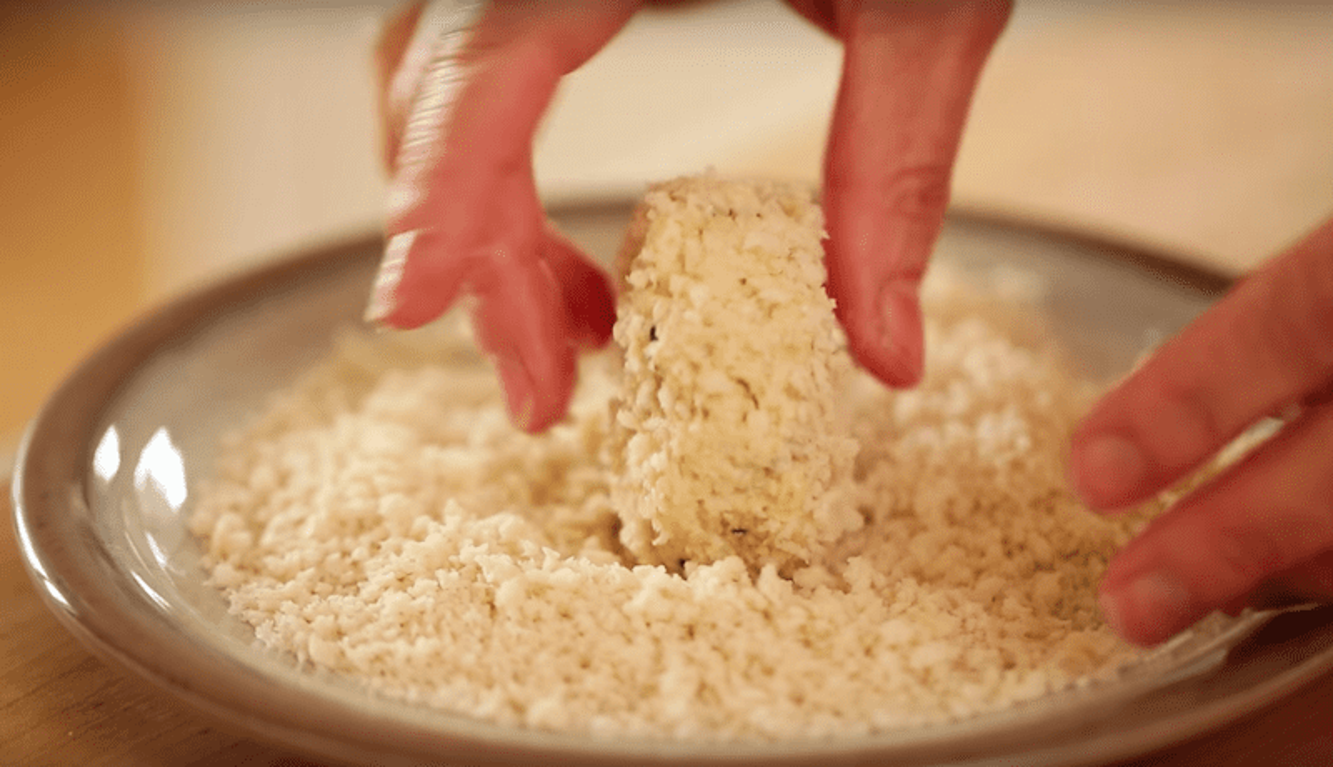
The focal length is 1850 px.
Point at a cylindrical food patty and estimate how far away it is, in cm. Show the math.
Pixel: (728, 379)
Endpoints: (722, 179), (752, 566)
Apparent size = √((752 - 722)² + (566 - 179)²) = 388 px
Actual size ≈ 6.0 cm
Depth = focal length · actual size / apparent size = 1850 · 6.0 / 388 = 28.6 cm
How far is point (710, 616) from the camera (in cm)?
27.2
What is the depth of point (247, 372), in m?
0.361
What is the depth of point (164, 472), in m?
0.319
